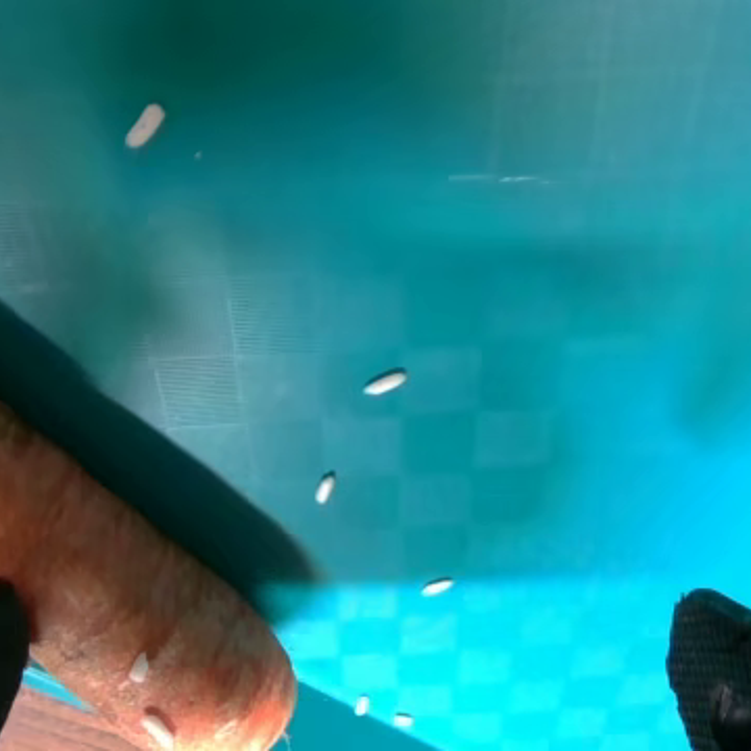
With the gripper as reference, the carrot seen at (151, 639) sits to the left.
